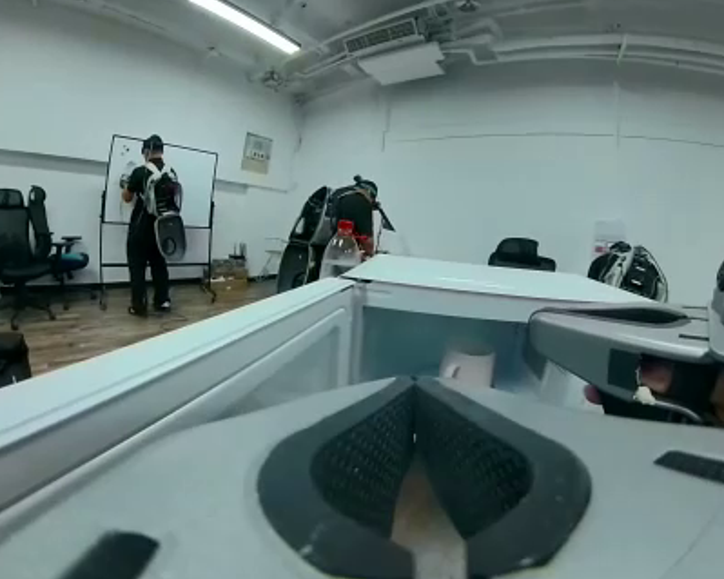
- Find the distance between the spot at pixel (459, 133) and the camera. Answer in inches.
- Roughly 99.5 inches from the viewpoint.
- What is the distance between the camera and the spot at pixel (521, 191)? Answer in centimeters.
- Maybe 223.8 centimeters.
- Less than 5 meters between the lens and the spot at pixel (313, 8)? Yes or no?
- yes
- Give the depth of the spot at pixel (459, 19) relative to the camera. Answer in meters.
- 1.739 meters, roughly.
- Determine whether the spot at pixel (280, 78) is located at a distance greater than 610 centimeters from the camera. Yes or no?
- no
